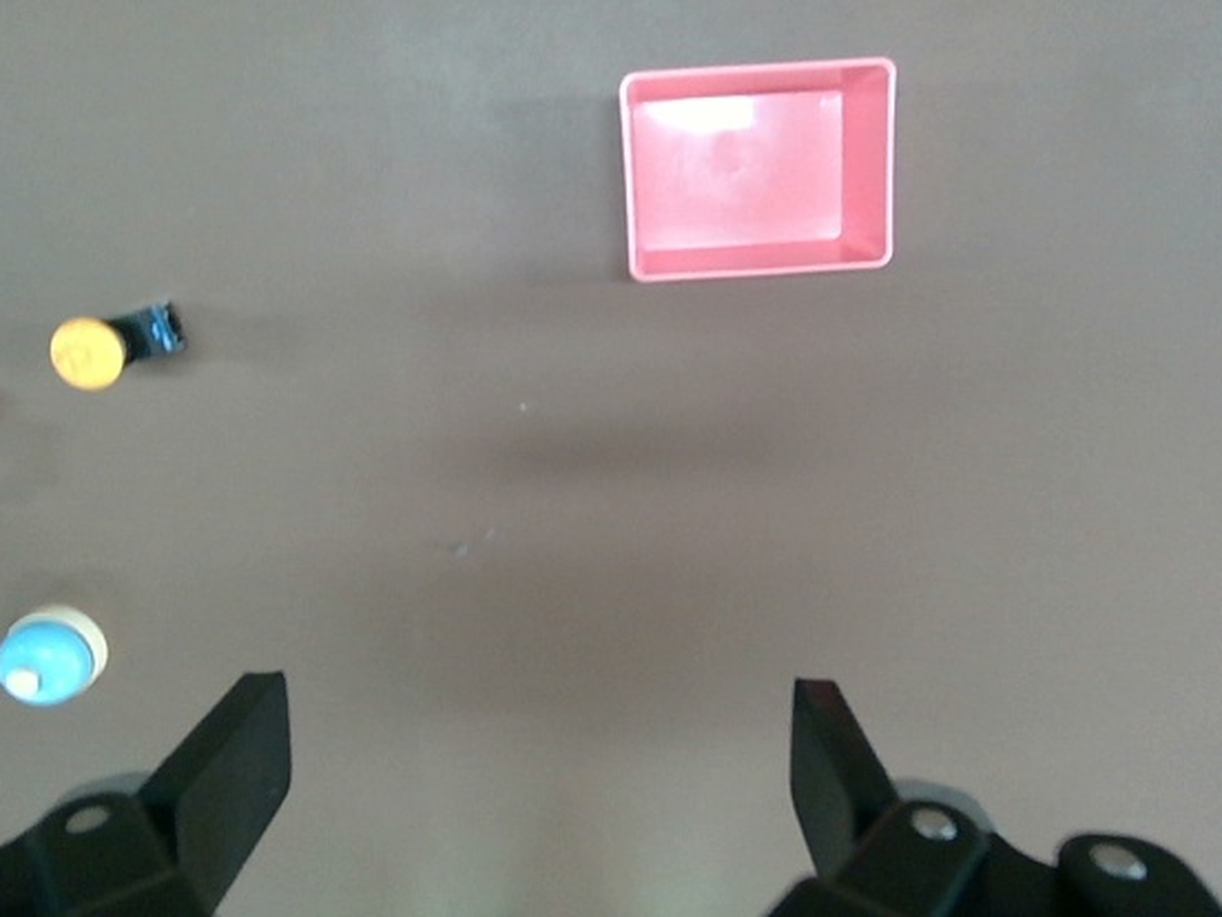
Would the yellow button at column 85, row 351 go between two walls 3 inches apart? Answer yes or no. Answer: yes
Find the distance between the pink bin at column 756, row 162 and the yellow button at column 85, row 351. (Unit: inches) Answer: 16 inches
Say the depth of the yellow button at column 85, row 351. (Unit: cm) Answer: 47 centimetres
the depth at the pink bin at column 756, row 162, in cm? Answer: 52 centimetres
